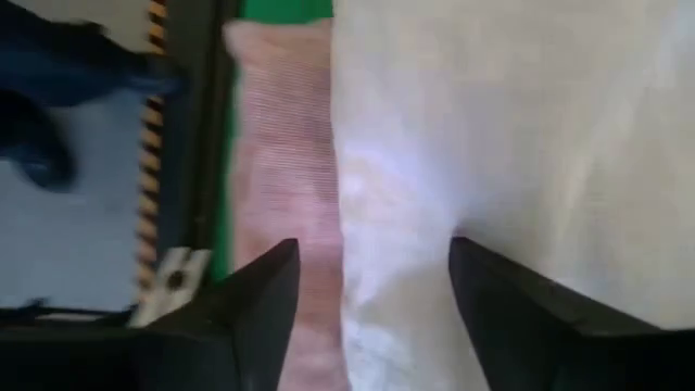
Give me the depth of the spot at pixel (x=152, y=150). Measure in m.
approx. 0.197 meters
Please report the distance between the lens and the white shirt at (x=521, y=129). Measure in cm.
approx. 11.3 centimeters
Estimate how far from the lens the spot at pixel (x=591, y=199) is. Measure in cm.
approx. 11.6 centimeters
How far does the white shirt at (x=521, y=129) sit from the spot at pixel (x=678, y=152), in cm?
approx. 5.2 centimeters
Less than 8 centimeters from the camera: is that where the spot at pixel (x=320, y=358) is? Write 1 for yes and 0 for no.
0
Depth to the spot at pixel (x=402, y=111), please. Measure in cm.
approx. 11.3 centimeters
